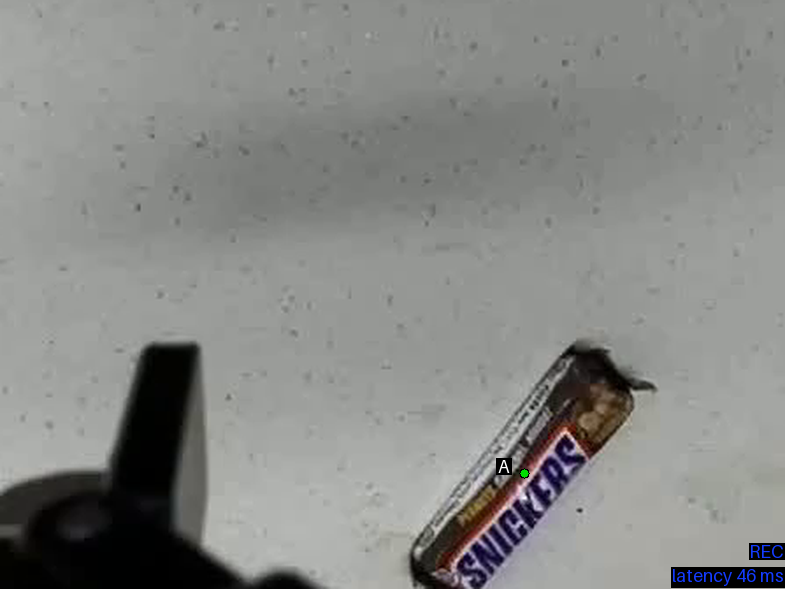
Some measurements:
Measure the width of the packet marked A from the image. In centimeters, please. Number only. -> 3.3
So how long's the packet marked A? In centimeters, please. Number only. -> 12.0
